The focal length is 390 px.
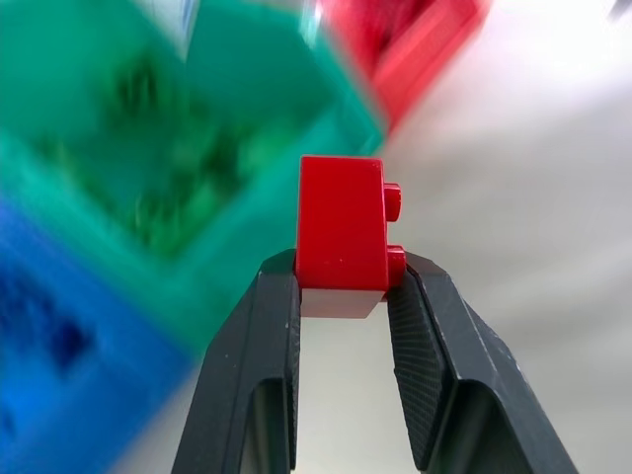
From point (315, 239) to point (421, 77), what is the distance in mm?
160

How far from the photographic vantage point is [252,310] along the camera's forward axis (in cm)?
7.0

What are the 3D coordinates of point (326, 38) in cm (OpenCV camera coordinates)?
(0.4, -7.9, 15.4)

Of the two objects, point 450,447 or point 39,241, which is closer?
point 450,447

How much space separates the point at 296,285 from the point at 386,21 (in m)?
0.20

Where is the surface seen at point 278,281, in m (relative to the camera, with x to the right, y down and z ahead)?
(-0.007, 0.009, 0.077)

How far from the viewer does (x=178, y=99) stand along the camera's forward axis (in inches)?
8.75

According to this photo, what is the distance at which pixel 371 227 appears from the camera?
8.5cm

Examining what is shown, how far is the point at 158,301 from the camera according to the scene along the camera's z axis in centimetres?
12.3

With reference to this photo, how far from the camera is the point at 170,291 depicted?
0.12 meters

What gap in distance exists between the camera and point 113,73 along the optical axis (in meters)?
0.22

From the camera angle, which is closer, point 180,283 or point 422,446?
point 422,446

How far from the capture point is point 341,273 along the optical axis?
8.1 centimetres

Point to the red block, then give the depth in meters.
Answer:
(341, 238), 0.084 meters

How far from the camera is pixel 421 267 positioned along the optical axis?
83mm

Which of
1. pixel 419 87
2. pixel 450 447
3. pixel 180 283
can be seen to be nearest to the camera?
pixel 450 447

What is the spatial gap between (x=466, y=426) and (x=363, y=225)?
43mm
